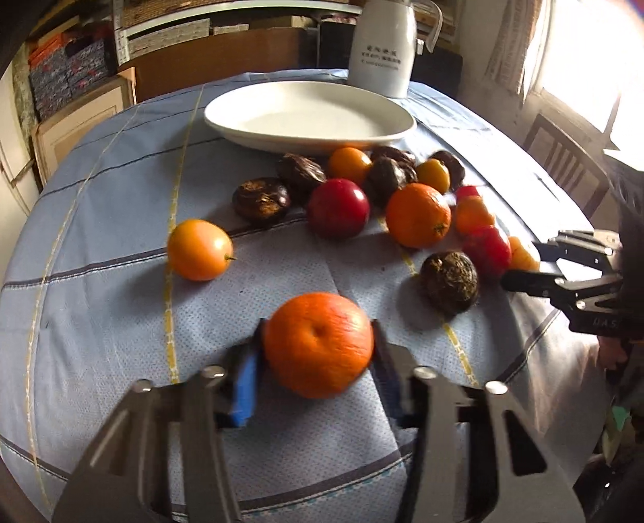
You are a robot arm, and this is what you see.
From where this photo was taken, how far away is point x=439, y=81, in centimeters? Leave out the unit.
105.5
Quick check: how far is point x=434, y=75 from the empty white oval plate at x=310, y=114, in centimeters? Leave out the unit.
135.5
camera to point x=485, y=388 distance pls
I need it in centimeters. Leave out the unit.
6.3
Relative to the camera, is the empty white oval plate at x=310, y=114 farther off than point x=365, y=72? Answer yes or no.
No
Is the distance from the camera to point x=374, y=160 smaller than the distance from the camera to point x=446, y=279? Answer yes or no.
No
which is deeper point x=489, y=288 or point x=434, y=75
point x=434, y=75
